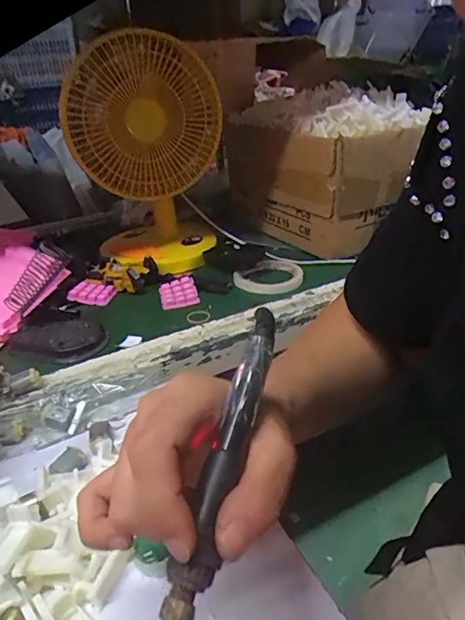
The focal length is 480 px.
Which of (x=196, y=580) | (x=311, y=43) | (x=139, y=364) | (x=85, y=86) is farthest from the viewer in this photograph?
(x=311, y=43)

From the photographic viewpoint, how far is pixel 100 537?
0.726 feet

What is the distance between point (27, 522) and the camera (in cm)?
31.8

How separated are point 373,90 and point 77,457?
0.678 m

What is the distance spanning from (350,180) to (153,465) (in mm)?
588

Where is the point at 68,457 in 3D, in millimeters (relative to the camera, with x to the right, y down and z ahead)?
(-138, 123, 399)

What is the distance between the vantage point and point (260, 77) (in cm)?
203.0

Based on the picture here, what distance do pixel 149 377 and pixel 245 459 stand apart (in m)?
0.290

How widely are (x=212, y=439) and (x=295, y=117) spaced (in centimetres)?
60.7

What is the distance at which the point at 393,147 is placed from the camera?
2.275 feet

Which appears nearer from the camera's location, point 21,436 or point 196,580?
point 196,580

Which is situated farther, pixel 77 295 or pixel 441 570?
pixel 77 295

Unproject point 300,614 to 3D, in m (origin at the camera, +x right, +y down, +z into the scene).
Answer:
(0.041, 0.185, 0.288)

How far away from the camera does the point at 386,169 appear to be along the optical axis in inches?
27.69

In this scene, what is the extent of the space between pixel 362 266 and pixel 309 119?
398 millimetres

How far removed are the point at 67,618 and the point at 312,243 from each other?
588 mm

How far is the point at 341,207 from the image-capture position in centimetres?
69.1

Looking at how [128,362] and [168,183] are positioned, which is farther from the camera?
[168,183]

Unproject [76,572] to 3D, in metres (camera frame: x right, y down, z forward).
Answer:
(-0.099, 0.167, 0.302)

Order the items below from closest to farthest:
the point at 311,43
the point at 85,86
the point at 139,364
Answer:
the point at 139,364
the point at 85,86
the point at 311,43

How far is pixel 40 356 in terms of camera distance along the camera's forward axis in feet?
1.752

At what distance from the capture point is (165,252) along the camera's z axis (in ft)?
2.450

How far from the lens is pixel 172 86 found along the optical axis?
0.621m
